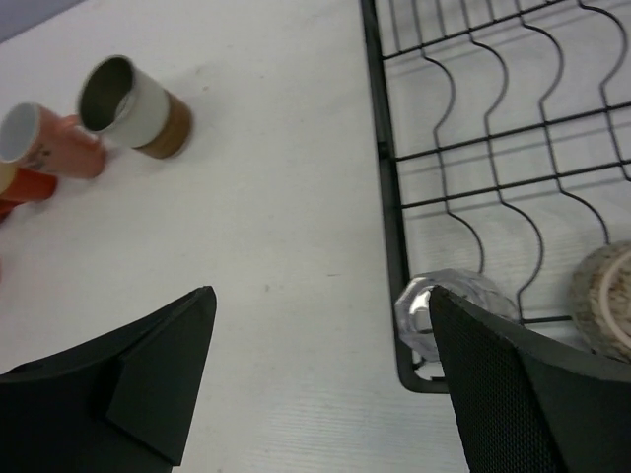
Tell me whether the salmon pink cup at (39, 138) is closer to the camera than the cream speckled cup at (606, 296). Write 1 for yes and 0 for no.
0
